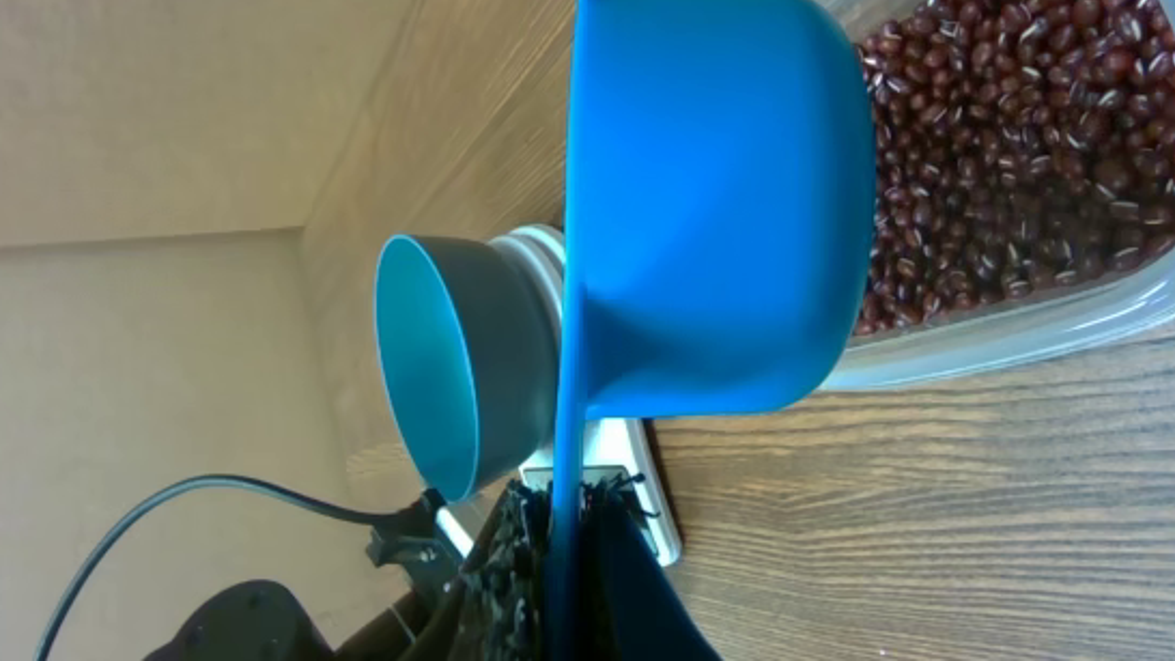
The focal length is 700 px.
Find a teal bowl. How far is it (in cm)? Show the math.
Position in the image: (465, 339)
Opposite edges: (453, 239), (484, 485)
Size in the image = sqrt((484 - 453)^2 + (485 - 239)^2) = 248 px
Physical size: about 13.7 cm
Distance from the camera = focal length * physical size / size in the image = 700 * 13.7 / 248 = 38.7 cm
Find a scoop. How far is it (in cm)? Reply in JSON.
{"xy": [719, 218], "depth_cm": 9.2}
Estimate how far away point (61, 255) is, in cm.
87.0
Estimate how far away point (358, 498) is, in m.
1.048
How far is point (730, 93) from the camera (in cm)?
9.4
